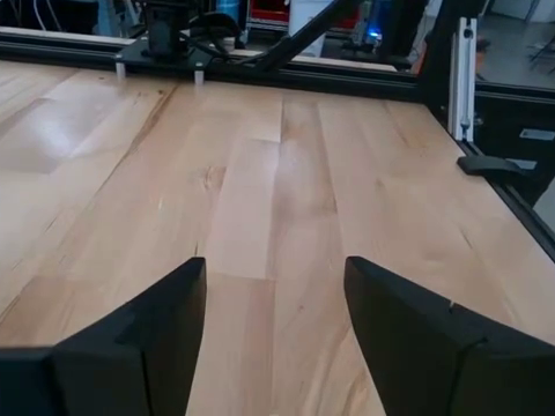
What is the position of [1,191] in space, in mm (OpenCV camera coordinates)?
(-205, -13, 260)

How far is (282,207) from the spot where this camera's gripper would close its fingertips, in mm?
181

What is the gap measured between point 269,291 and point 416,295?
0.478 ft

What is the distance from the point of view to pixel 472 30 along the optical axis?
464mm

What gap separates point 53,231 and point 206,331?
12.7cm

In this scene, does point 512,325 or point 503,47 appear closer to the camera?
point 512,325

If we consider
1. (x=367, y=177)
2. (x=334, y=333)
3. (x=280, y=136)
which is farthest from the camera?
(x=280, y=136)

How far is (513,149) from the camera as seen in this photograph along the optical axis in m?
0.544

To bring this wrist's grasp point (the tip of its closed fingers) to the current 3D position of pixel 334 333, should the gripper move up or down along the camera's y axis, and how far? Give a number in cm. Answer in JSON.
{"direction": "down", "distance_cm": 4.7}

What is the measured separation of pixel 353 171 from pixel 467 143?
0.546 feet

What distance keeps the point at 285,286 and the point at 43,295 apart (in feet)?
0.446

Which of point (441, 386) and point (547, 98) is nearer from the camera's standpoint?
point (441, 386)

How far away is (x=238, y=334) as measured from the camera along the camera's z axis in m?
0.193

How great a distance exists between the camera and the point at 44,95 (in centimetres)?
40.9

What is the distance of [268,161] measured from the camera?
0.345 meters

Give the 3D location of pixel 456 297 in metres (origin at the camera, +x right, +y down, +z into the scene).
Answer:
(0.108, 0.055, 0.237)

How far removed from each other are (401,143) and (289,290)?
255 mm

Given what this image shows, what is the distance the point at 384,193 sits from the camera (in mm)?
325

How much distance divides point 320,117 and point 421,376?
1.311 ft

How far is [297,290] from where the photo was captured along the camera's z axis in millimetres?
223

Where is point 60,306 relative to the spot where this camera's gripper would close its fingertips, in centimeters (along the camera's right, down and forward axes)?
(-11.6, 3.3, 7.9)

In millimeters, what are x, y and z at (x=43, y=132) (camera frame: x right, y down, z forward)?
(-224, -73, 338)

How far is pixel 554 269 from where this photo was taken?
0.894 ft

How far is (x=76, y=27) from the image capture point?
1.732 m

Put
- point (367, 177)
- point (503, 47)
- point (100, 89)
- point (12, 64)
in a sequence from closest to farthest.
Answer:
1. point (367, 177)
2. point (100, 89)
3. point (12, 64)
4. point (503, 47)

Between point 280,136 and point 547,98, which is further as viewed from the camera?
point 547,98

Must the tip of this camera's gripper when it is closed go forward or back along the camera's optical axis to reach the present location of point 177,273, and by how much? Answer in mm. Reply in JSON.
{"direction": "back", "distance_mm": 18}
